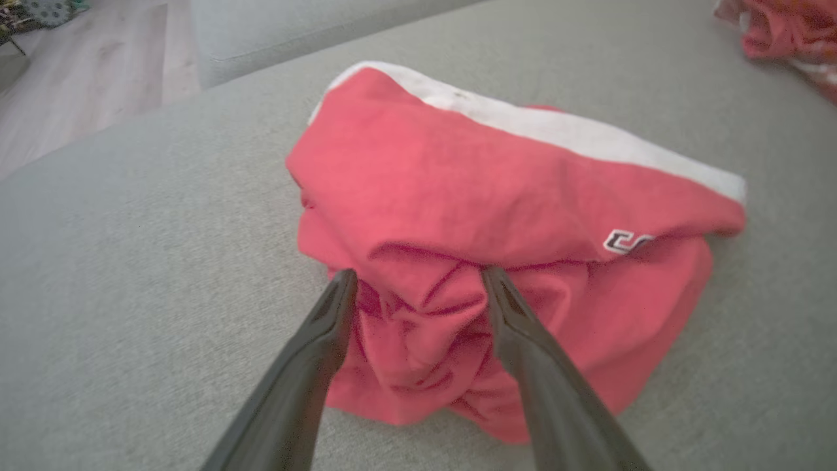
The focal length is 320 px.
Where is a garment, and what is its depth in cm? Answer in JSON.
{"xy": [496, 190], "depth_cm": 11.2}
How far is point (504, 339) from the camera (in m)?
0.082
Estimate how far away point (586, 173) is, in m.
0.137
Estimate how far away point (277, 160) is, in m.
0.225
